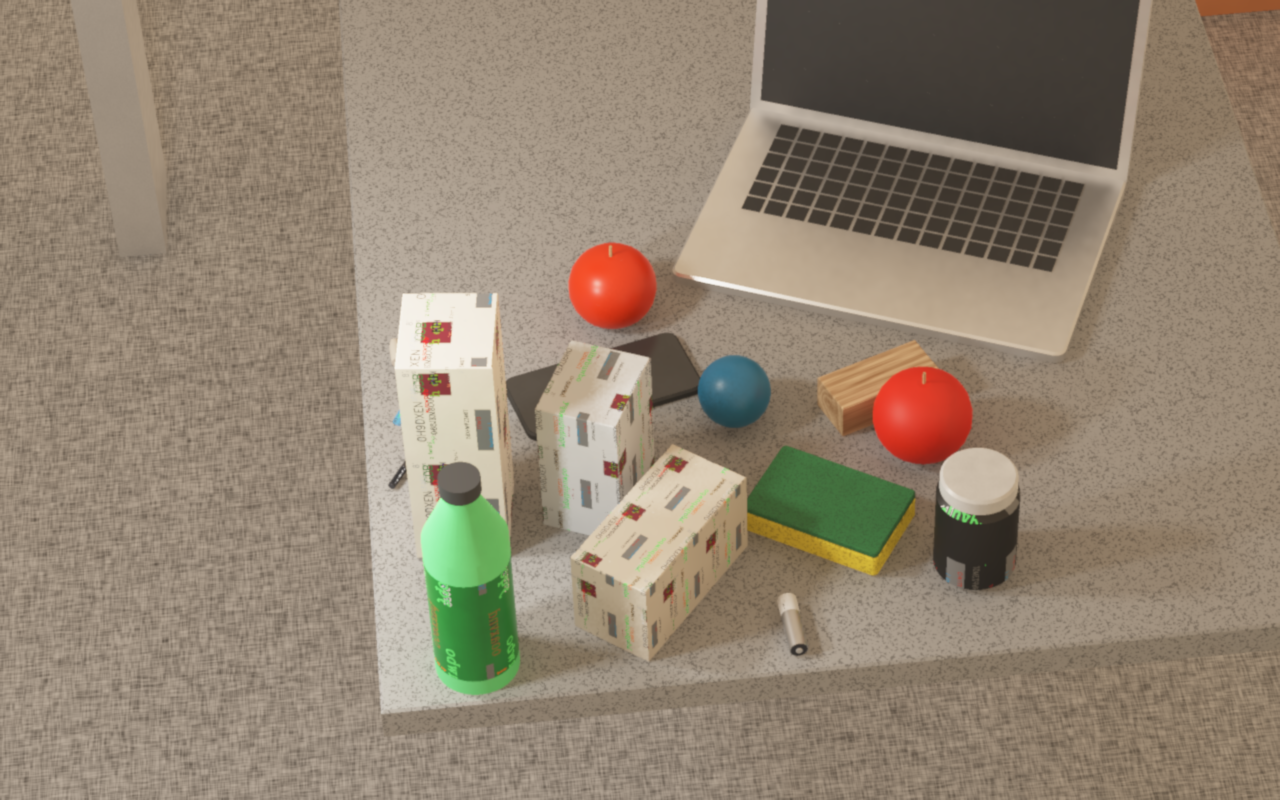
Input: Please estimate how far the battery @ (792, 624) lies from the laptop @ (929, 165). Report lengths in meters.
Output: 0.52 meters.
Input: The box @ (453, 398) to the point at (265, 352), how far (meters)?
Output: 1.53 meters.
Input: Tell me the distance from the viewpoint to the battery @ (792, 624). Report lengths in meters.
Output: 2.46 meters.
Input: Distance of the point at (809, 185) relative to the point at (857, 724) (meters)?
Output: 0.87 meters.
Input: Which has the larger depth value, the box @ (453, 398) or the laptop @ (929, 165)?
Output: The laptop.
